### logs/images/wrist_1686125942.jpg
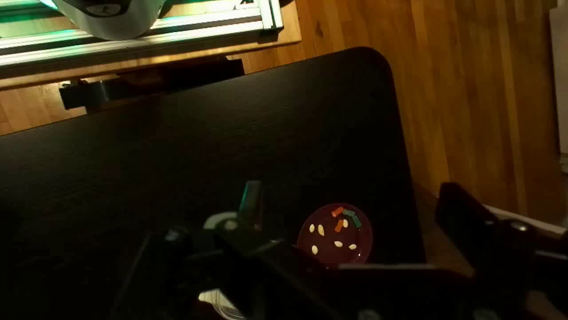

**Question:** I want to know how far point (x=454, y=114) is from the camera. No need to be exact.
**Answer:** 6 ft.

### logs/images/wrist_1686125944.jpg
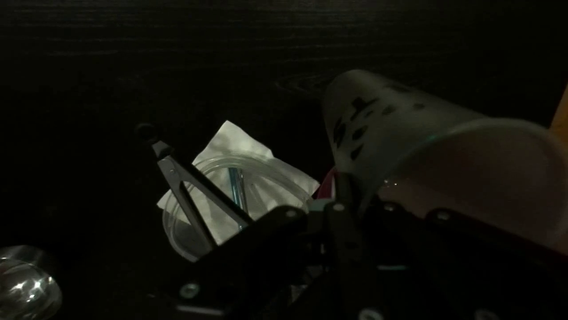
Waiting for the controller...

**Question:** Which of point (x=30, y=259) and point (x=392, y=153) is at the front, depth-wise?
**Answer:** Point (x=392, y=153).

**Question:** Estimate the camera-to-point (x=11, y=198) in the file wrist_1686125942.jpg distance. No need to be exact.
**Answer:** 2 ft.

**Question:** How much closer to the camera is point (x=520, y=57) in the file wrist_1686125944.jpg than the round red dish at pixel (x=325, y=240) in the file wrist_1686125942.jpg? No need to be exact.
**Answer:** 1 ft.

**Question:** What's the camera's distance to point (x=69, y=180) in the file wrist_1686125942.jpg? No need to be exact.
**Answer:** 2 ft.

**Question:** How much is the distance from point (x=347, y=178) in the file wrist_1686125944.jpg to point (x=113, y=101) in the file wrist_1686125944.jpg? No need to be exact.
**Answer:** 1 ft.

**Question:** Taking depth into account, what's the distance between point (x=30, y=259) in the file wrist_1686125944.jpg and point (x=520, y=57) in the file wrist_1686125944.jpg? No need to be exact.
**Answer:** 2 ft.

